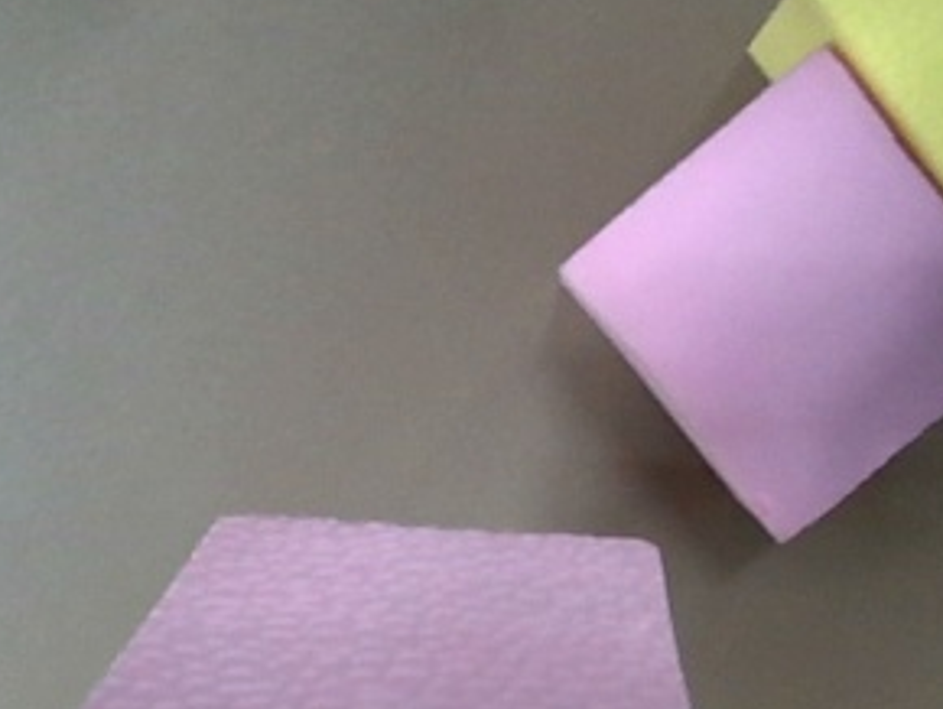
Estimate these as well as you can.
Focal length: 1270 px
In reality, the purple block located at column 798, row 294 is 2.3 in wide.
Along the camera's viewing axis, the purple block located at column 798, row 294 is 8.7 in out.
